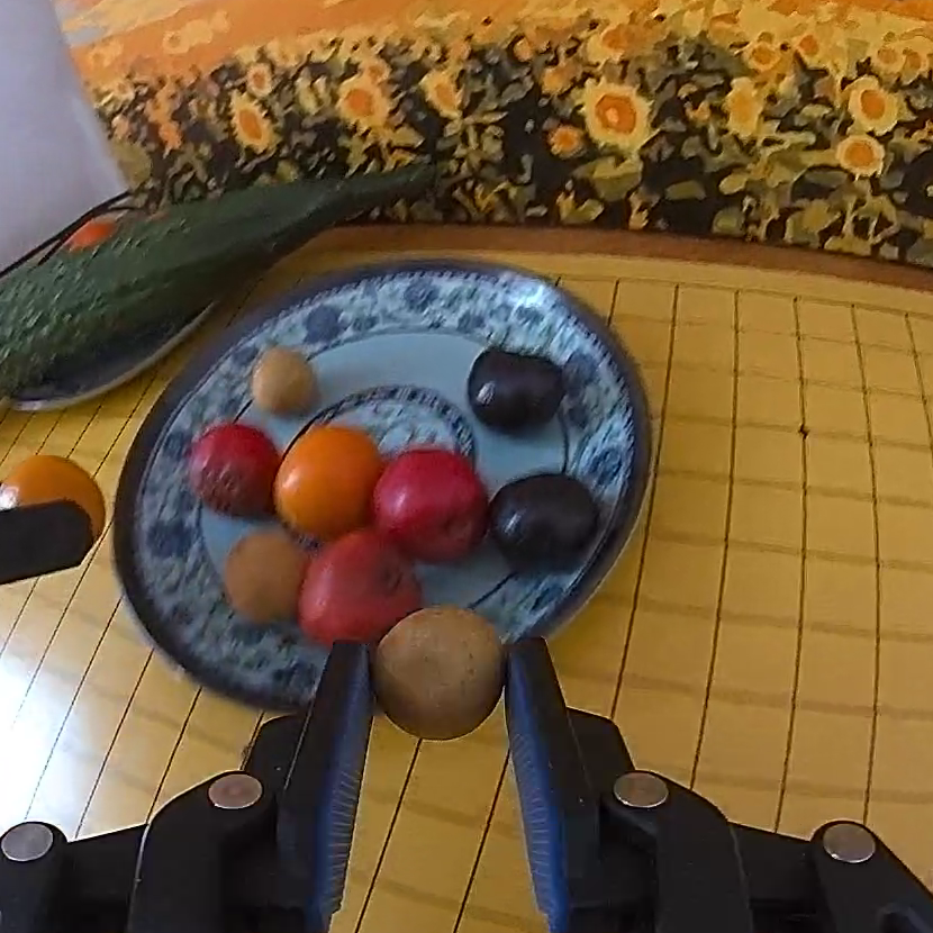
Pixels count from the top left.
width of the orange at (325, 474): 2.8 centimetres.
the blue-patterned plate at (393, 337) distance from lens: 25.5 centimetres.
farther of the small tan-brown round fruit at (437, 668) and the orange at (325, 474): The orange.
